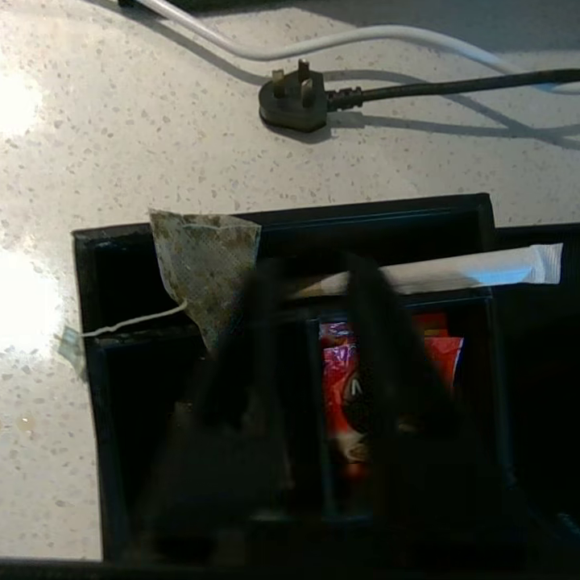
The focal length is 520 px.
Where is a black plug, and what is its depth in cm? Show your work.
Location: (292, 95)
Edge pixels: (258, 98), (326, 94)
Apparent size = √((326 - 258)² + (98 - 94)²) = 68 px
True size ≈ 3.7 cm
Distance = focal length × true size / apparent size = 520 × 3.7 / 68 = 28.3 cm
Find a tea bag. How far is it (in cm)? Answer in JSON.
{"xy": [207, 244], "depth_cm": 16.3}
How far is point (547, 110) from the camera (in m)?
0.330
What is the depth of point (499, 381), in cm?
21.4
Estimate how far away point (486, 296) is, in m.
0.207
